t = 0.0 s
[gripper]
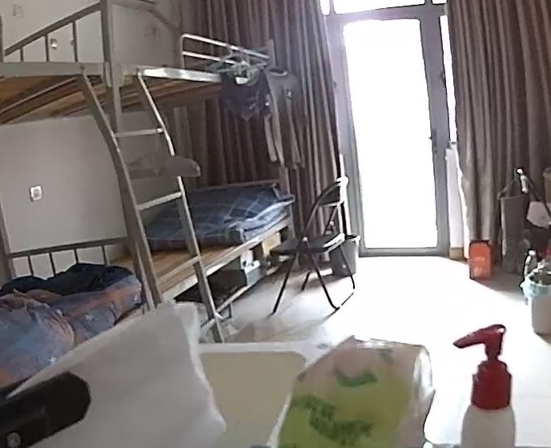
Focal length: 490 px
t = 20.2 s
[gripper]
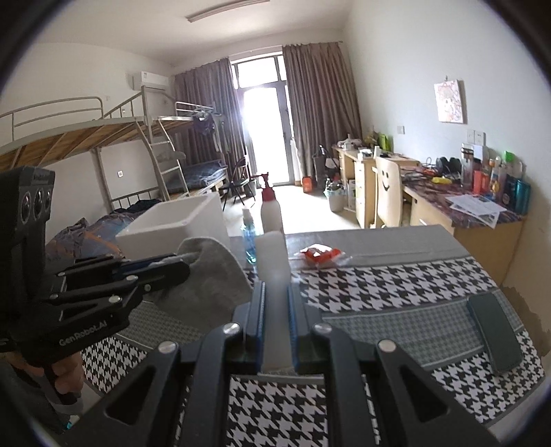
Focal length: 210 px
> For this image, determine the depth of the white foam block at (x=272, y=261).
About 0.14 metres.
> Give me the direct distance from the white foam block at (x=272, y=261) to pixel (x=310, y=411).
About 0.19 metres.
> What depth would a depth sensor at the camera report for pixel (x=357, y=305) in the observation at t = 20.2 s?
About 0.31 metres.
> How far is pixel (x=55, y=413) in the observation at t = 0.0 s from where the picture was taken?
About 0.15 metres.
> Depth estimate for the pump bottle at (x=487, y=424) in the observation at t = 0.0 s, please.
About 0.27 metres.
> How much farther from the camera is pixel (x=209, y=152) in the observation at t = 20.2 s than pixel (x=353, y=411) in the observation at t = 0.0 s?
3.56 metres.
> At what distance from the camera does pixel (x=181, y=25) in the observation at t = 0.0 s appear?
About 4.07 metres.
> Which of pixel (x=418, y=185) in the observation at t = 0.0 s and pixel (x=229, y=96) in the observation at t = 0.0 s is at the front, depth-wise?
Pixel (x=229, y=96) in the observation at t = 0.0 s.
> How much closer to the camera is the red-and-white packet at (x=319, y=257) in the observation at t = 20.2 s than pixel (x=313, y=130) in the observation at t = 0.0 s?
3.36 metres.
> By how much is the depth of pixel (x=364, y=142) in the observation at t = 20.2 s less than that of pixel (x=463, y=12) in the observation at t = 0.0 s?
0.70 metres.
